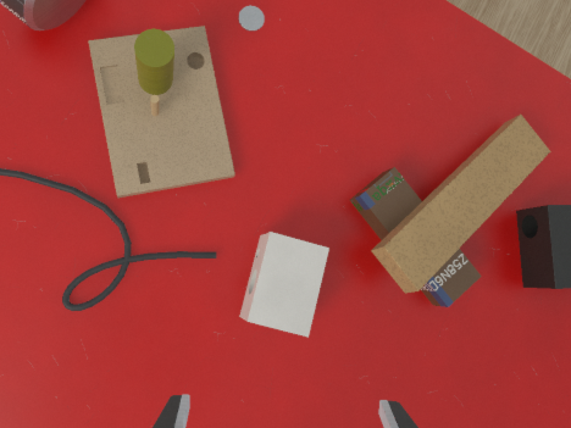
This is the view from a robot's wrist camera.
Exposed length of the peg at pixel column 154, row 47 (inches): 2.5
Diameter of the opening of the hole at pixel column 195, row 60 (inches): 0.6
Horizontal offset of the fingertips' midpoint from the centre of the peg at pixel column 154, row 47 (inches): 8.1
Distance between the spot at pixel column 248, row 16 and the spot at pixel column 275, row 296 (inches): 9.9
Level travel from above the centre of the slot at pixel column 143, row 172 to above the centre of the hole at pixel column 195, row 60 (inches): 4.2
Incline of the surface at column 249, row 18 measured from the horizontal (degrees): 0
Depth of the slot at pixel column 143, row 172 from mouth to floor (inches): 0.3
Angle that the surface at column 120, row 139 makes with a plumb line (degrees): 90
